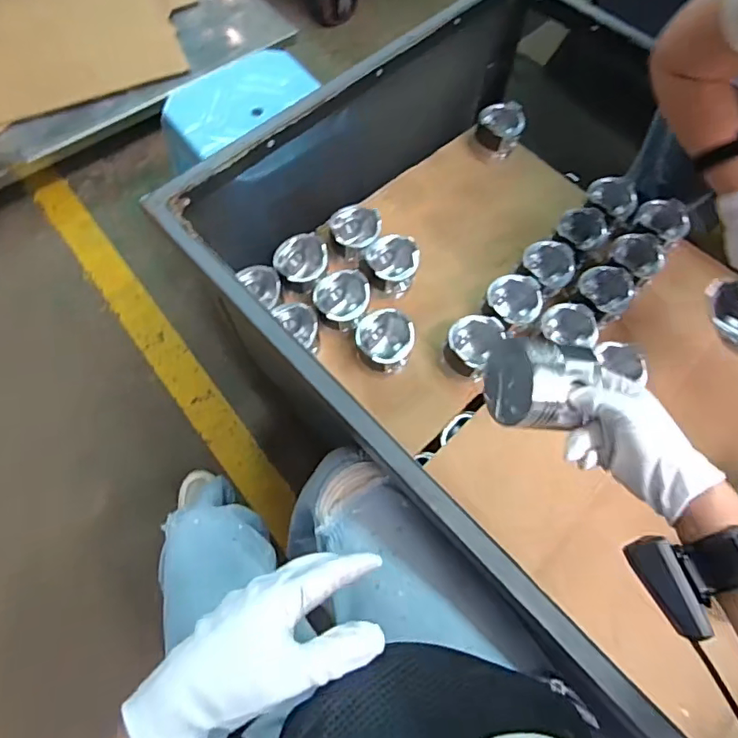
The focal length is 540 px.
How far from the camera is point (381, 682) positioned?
382 millimetres

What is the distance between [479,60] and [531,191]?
26.4 cm

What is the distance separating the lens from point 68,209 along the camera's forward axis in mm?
1375

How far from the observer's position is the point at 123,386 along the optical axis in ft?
4.06

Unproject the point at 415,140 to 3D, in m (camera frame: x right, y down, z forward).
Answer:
(0.095, -0.478, 1.038)

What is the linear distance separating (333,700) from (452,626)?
236 mm

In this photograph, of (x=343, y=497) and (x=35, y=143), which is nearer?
(x=343, y=497)

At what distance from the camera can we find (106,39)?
1.36 meters

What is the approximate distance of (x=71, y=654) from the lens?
1091 mm

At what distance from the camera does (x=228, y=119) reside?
0.93 metres

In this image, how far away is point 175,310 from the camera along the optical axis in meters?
1.25

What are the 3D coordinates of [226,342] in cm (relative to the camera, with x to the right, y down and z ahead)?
(-32.5, -7.6, 123.8)

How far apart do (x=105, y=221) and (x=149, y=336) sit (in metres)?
0.37

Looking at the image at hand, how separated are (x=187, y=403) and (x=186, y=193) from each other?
0.66m

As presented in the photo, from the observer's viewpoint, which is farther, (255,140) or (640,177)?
(640,177)

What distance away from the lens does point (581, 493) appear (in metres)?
0.80

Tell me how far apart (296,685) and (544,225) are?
0.83 metres

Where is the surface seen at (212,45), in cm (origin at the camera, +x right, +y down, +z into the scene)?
(-46.6, -97.2, 145.7)

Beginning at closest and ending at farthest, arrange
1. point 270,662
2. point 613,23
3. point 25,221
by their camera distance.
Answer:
point 270,662
point 613,23
point 25,221

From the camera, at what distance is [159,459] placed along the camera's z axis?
1217 mm

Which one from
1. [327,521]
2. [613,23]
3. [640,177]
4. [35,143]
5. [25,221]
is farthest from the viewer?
[25,221]

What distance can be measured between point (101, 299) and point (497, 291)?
3.208 ft

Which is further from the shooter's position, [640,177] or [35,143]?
[35,143]
